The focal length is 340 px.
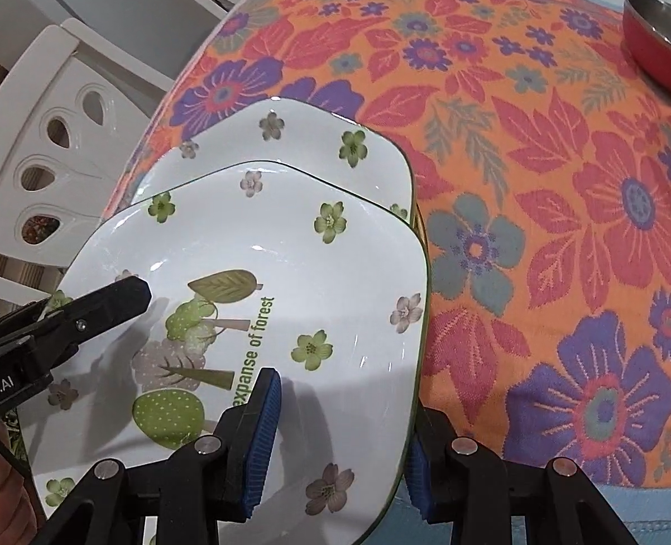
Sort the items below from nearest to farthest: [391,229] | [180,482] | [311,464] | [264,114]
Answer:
[180,482] → [311,464] → [391,229] → [264,114]

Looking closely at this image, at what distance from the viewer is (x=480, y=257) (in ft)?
0.574

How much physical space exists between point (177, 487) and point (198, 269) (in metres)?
0.131

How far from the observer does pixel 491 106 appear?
0.203 metres

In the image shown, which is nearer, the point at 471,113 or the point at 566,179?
the point at 566,179

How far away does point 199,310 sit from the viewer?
16.2 centimetres

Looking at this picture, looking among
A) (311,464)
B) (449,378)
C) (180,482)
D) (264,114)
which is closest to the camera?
(180,482)

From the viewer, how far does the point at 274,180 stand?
0.558 feet

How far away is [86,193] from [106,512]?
1.387ft

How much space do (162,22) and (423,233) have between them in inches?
45.23

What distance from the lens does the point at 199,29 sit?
92.4 centimetres

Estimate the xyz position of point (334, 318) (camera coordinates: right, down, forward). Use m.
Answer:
(0.000, 0.019, 0.140)

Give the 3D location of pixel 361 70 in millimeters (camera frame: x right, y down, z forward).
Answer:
(21, -162, 242)

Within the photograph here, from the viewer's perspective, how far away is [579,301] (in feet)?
0.501

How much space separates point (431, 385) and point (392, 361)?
61mm

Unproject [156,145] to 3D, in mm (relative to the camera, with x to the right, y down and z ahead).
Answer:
(-167, -122, 277)

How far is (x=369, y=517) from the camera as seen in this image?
0.084m

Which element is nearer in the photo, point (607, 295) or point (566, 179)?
point (607, 295)

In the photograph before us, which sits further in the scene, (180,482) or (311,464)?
(311,464)

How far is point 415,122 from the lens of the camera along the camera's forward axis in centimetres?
21.3

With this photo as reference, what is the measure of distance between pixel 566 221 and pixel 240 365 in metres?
0.193

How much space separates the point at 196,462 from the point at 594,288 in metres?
0.199

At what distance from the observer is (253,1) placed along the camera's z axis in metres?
0.337
